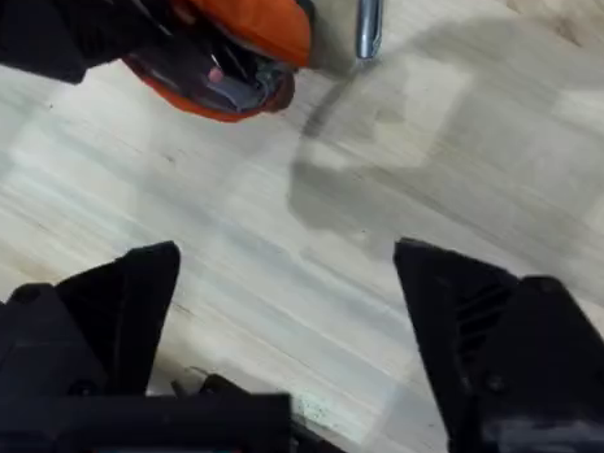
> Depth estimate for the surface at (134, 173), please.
The picture puts the surface at (134, 173) at a depth of 0.40 meters.
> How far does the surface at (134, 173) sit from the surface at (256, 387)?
The estimated distance from the surface at (134, 173) to the surface at (256, 387) is 0.23 meters.
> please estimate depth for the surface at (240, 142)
The range from the camera to the surface at (240, 142) is 0.37 meters.
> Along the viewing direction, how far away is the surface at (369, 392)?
In camera coordinates, the surface at (369, 392) has a depth of 0.42 meters.
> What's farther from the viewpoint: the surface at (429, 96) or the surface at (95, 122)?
Comparing the surface at (95, 122) and the surface at (429, 96), the more distant object is the surface at (95, 122).
